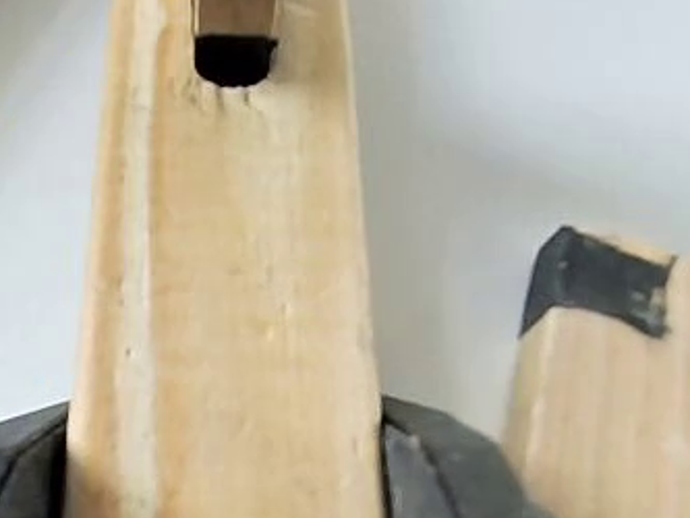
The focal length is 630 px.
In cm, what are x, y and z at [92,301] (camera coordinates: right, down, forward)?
(-3.5, 0.5, 8.3)

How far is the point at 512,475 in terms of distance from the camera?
0.230 feet

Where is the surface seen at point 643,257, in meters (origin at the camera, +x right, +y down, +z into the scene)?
(0.047, 0.001, 0.112)

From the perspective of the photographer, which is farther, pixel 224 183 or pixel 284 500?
pixel 224 183

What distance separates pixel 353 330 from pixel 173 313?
0.99 inches

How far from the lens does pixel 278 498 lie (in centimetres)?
7.3

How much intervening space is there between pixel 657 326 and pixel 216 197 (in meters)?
0.071

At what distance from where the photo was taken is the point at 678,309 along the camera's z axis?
10.8cm

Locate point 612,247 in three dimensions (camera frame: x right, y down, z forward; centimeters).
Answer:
(4.3, -0.1, 11.3)

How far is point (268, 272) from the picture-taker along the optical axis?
8.9 centimetres

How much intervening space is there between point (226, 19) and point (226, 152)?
0.065ft

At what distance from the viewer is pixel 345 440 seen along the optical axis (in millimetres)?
79

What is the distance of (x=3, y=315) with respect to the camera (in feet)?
0.353

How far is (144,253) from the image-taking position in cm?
8.8

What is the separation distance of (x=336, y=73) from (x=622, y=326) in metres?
0.060

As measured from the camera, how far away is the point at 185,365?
0.081 meters

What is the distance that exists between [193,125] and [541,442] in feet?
0.231

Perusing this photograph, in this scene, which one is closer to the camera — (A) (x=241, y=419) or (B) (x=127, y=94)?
(A) (x=241, y=419)

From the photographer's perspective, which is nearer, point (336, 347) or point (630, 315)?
point (336, 347)

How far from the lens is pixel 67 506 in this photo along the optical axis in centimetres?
6.9
